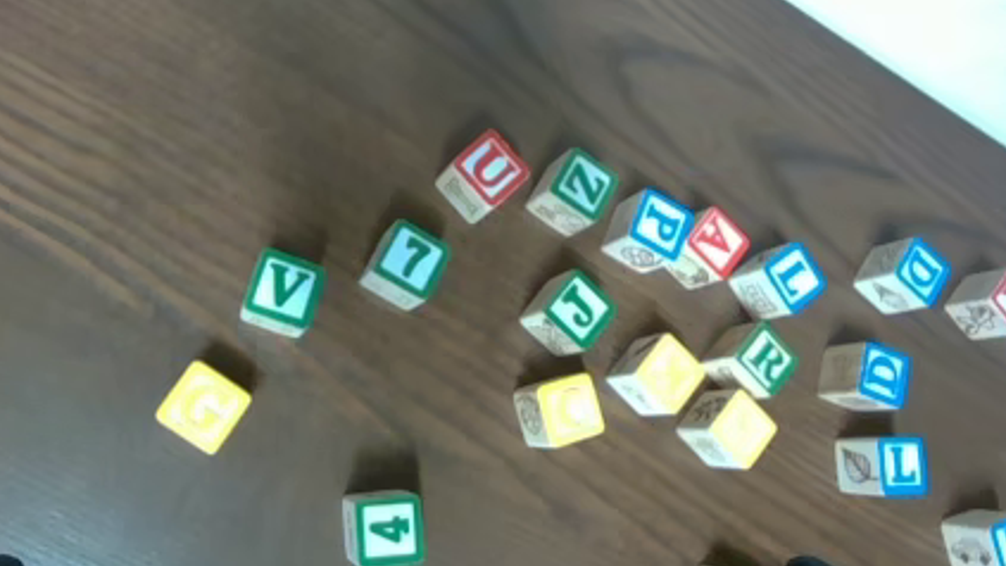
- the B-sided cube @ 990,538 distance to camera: 0.423 meters
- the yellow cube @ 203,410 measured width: 0.029 meters
